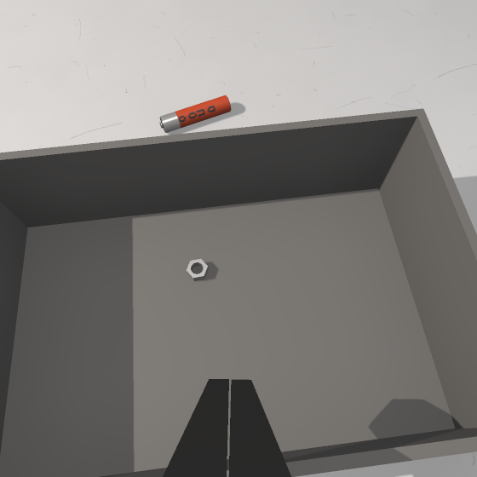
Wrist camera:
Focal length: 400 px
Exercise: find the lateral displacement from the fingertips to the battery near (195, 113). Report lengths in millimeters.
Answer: Left: 23 mm.
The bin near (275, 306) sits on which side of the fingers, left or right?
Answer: Right.
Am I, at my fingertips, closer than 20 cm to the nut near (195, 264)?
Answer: Yes.
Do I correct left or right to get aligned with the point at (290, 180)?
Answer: Right.
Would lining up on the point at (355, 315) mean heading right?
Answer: Yes.
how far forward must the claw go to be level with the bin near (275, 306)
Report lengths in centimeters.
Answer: 7.7 cm.
